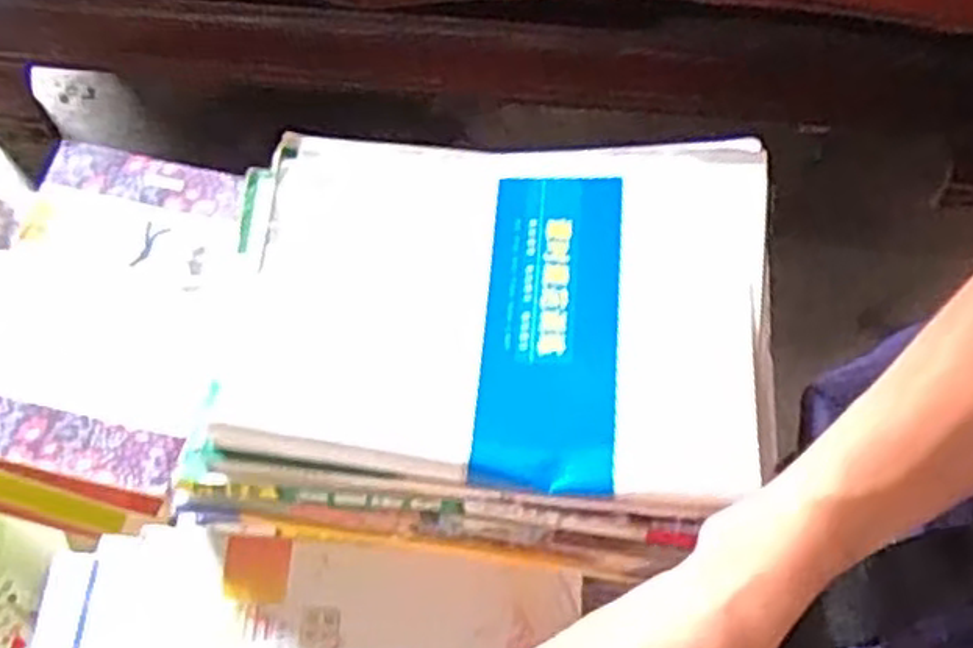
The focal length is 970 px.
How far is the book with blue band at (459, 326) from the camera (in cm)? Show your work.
Endpoints: (233, 326), (769, 326)
True size ≈ 30.1 cm
Size in the image = 769 - 233 = 536 px
Depth = focal length * true size / size in the image = 970 * 30.1 / 536 = 54.5 cm
